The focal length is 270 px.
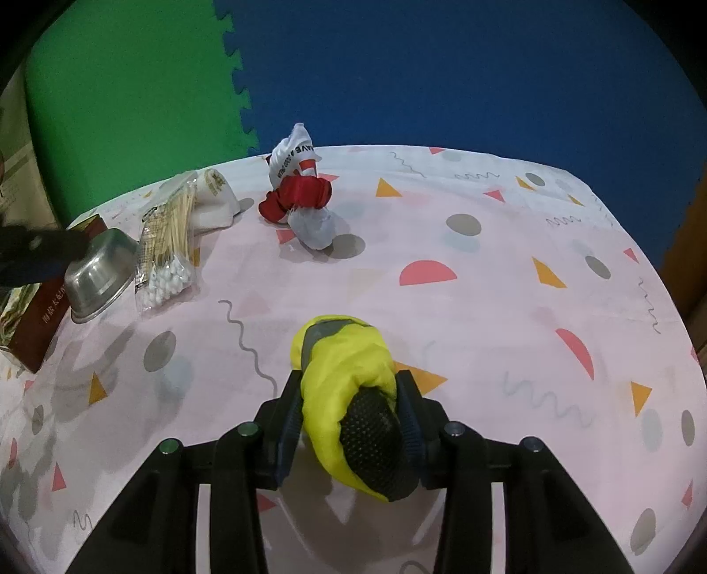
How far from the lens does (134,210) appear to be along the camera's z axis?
1.106ft

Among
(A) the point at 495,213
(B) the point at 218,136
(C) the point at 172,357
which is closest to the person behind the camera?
(C) the point at 172,357

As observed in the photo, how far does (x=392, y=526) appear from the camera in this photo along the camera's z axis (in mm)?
85

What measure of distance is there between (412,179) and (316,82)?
215mm

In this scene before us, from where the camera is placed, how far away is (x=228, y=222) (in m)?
0.238

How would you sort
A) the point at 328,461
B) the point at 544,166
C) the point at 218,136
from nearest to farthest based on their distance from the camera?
the point at 328,461
the point at 544,166
the point at 218,136

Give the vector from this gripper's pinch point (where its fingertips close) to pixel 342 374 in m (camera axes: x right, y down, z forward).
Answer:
(-0.003, -0.013, -0.037)

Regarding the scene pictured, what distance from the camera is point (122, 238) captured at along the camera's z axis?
0.690 ft

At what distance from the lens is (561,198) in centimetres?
25.1

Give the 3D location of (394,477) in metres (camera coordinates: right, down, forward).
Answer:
(0.016, 0.059, 0.078)

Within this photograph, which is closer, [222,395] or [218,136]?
[222,395]

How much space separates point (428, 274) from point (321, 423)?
125mm

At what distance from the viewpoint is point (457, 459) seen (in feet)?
0.201

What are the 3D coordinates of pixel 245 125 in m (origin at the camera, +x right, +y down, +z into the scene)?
(-0.167, -0.292, 0.352)

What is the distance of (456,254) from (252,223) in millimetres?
182

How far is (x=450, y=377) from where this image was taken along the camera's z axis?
126 mm

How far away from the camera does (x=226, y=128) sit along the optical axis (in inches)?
13.93

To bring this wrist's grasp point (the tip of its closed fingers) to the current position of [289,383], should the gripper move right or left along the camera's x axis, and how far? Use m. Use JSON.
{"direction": "left", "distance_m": 0.024}

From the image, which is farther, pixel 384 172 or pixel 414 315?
pixel 384 172

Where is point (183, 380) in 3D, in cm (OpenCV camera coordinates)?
(-9.7, 4.5, 13.5)

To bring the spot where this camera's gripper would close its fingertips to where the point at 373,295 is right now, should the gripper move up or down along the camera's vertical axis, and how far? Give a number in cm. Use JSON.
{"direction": "up", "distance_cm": 4.2}

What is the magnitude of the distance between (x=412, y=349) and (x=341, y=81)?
1.213ft

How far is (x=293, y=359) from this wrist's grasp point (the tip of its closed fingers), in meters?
0.030

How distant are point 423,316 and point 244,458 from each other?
0.392ft

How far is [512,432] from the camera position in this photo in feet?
0.338

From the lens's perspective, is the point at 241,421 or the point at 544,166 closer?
the point at 241,421

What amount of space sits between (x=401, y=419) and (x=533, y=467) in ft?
0.164
